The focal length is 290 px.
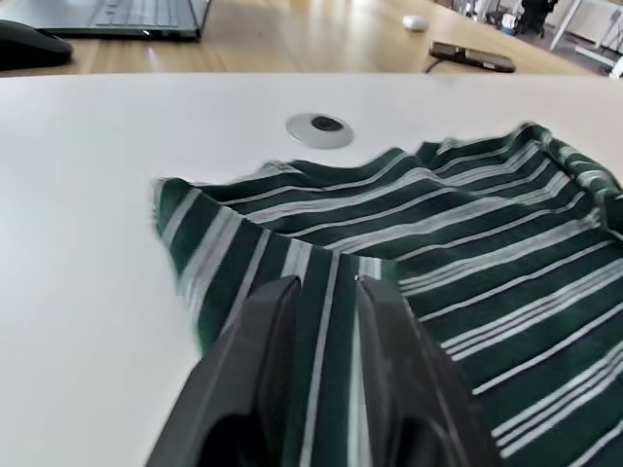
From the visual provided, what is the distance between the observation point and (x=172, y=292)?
15.0cm

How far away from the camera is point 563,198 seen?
232 millimetres

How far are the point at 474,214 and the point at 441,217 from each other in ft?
0.09

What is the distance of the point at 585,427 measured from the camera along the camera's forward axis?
0.13 m

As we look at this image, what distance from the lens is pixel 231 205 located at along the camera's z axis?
18.1cm

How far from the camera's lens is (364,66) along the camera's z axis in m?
0.41

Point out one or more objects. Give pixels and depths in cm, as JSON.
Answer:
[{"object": "wooden desk", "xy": [291, 34], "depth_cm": 46.2}]

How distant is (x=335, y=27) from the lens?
1.694 ft

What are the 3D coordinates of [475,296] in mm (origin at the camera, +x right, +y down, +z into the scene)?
(88, 24, 164)

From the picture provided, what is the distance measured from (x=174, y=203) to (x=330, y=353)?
0.379 ft

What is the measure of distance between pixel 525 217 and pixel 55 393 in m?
0.29

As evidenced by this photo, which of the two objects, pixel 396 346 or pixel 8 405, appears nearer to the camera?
pixel 396 346

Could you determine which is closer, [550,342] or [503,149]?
[550,342]

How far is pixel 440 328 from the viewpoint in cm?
14.4

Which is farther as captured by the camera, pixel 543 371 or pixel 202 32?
pixel 202 32

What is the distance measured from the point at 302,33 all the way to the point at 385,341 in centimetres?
54.9

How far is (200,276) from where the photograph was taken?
143 mm

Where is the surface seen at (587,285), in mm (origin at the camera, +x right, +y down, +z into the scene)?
(165, 20, 179)
